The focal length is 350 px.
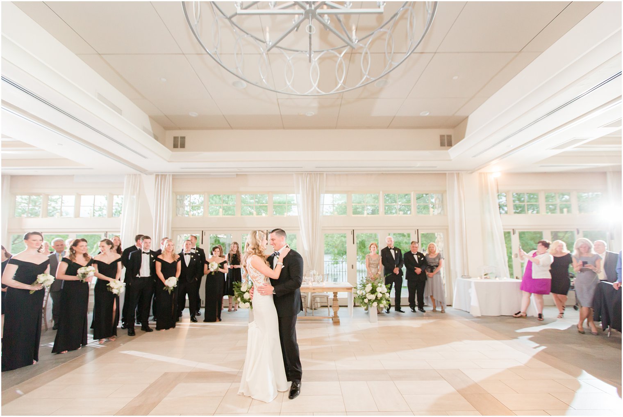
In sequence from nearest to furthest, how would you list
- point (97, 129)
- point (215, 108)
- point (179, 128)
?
point (97, 129) < point (215, 108) < point (179, 128)

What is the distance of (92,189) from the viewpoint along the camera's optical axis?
948cm

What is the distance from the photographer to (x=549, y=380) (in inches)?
152

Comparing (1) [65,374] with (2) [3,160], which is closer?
(1) [65,374]

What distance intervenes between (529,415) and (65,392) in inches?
177

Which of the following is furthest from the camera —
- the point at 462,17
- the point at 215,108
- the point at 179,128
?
the point at 179,128

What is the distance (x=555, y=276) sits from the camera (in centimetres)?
706

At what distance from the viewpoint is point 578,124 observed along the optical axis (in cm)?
555

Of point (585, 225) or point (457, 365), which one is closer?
point (457, 365)

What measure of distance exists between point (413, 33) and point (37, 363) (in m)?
5.79

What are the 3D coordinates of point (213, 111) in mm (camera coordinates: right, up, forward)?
(-2012, 1987, 7160)

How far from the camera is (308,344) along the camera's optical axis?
541 centimetres

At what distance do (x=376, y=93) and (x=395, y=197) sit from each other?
373 centimetres

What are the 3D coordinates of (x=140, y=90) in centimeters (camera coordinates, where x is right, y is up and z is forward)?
(-297, 205, 609)

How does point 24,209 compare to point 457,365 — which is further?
point 24,209

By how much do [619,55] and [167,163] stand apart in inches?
309

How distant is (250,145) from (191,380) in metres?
5.47

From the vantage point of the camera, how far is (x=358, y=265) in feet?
29.9

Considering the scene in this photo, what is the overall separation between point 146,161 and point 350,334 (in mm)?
5661

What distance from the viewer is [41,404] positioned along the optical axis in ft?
10.9

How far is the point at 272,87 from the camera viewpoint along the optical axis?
591 centimetres

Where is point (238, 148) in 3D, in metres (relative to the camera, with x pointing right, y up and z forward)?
(-1.71, 1.41, 8.23)

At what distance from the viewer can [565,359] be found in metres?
4.57
